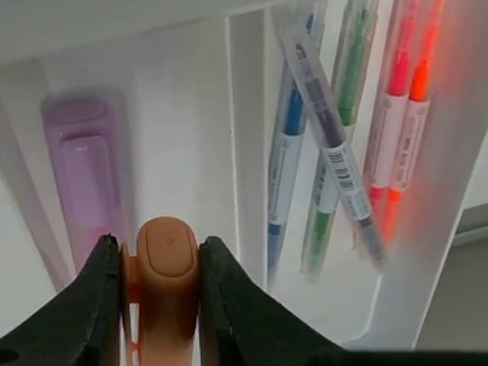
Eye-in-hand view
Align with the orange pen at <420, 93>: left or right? right
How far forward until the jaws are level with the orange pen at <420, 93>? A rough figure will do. 3 inches
